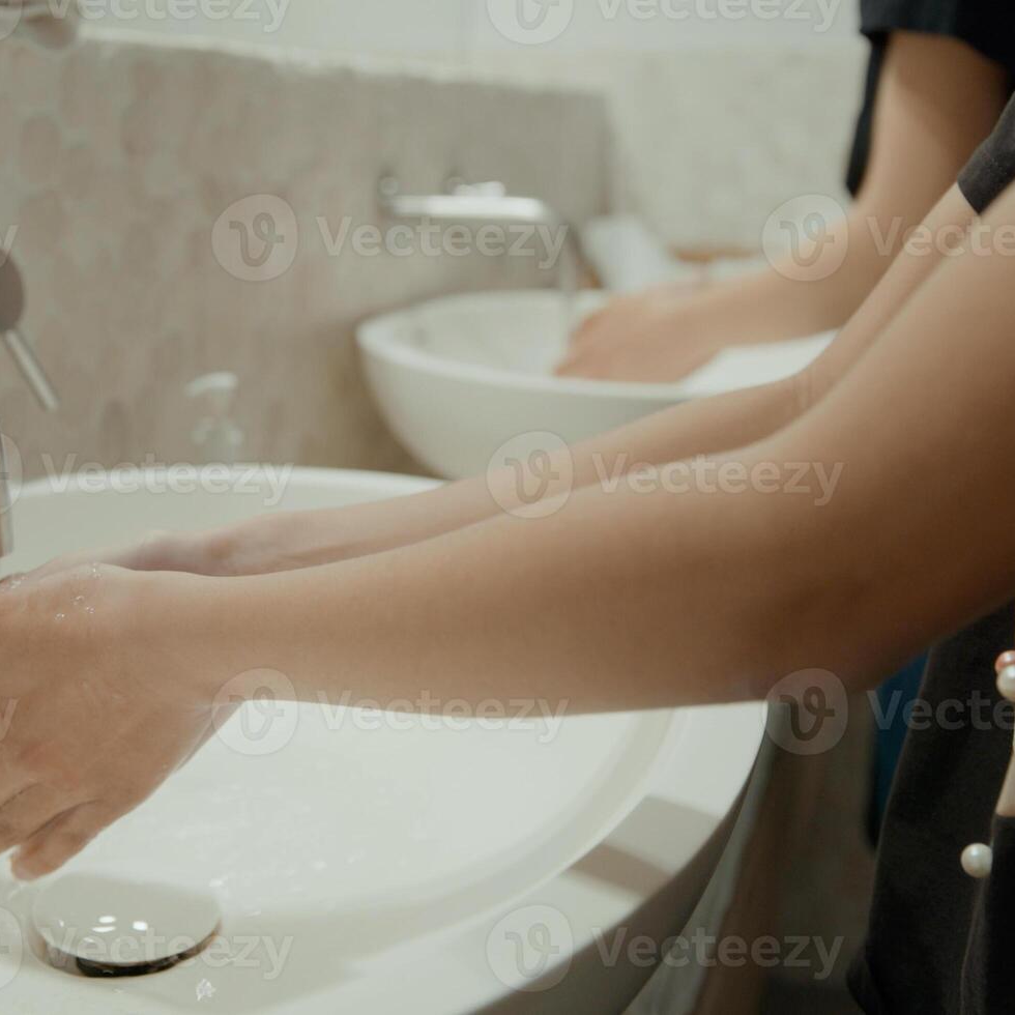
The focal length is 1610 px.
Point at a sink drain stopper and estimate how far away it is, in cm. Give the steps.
Position in the image: (121, 925)
Edges: (31, 924), (216, 925)
Size in the image = √((216 − 31)² + (925 − 924)²) = 185 px
True size ≈ 7.0 cm
Distance from the camera = focal length × true size ÷ size in the image = 1610 × 7.0 ÷ 185 = 60.9 cm
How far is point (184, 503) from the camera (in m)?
0.822
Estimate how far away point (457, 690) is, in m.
0.457
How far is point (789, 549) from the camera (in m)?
0.413
